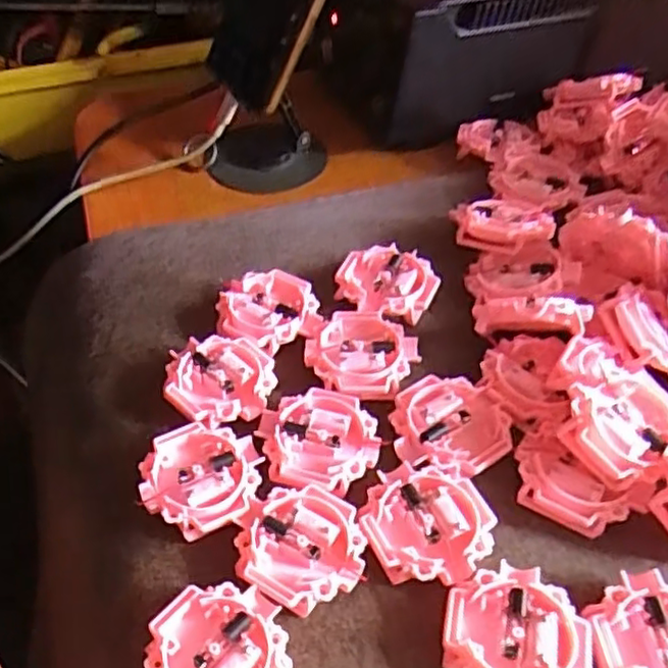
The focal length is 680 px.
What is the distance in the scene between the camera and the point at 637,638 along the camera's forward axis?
0.262m

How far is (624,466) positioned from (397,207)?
0.230 meters

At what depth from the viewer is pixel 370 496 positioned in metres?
0.291

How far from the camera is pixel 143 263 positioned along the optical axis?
0.398 metres

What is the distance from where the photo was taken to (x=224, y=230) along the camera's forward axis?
427 mm

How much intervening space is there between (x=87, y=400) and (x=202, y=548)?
0.348 ft

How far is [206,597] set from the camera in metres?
0.251

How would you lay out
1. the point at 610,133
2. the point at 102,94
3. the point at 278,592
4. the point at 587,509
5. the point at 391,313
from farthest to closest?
the point at 102,94, the point at 610,133, the point at 391,313, the point at 587,509, the point at 278,592

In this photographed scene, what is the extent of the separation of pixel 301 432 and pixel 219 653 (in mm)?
109

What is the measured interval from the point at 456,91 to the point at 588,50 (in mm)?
98

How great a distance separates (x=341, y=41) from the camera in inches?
21.71

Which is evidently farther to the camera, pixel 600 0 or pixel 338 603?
pixel 600 0

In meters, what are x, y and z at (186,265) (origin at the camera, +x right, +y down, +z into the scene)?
(-0.089, -0.039, 0.406)

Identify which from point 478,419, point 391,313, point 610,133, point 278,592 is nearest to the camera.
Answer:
point 278,592

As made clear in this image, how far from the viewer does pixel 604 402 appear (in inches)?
12.56

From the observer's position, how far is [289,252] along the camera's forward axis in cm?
42.3

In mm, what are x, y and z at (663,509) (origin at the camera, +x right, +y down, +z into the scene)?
(133, 74, 293)

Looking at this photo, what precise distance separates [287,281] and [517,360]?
0.127m

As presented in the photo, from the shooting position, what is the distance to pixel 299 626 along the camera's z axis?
0.858 feet

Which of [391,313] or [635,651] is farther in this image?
[391,313]

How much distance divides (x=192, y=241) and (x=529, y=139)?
0.237 meters

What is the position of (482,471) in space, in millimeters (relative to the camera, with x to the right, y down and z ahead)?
(67, 65, 318)

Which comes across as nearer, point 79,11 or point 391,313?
point 391,313
